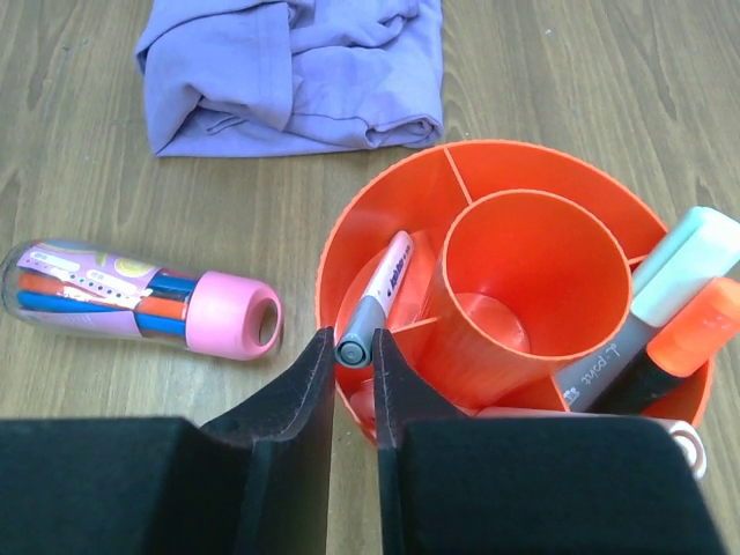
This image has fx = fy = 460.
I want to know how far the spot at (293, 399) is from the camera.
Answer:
about 3.5 inches
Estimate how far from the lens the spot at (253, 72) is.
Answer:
about 10.4 inches
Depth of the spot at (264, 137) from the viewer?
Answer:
about 11.5 inches
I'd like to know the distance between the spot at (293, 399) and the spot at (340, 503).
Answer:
about 6.4 inches
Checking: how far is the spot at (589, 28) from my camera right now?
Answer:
about 14.0 inches
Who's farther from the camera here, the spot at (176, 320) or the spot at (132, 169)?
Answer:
the spot at (132, 169)
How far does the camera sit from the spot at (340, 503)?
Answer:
about 8.9 inches
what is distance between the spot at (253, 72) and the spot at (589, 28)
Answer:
about 10.6 inches
